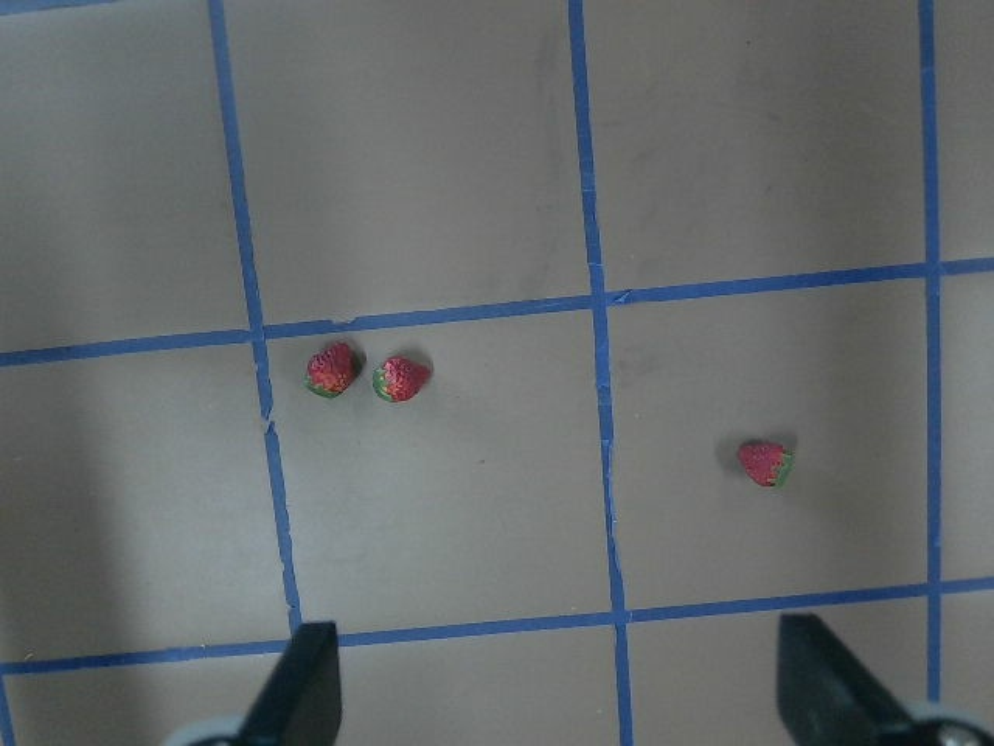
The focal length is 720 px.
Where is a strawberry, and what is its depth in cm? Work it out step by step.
Location: (768, 462)
Edges: (740, 461), (791, 466)
Apparent size = √((791 - 740)² + (466 - 461)²) = 51 px
Real size ≈ 3.4 cm
Depth = focal length · real size / apparent size = 720 · 3.4 / 51 = 48.0 cm
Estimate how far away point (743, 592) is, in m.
0.539
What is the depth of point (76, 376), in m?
0.519
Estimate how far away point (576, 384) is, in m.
0.519
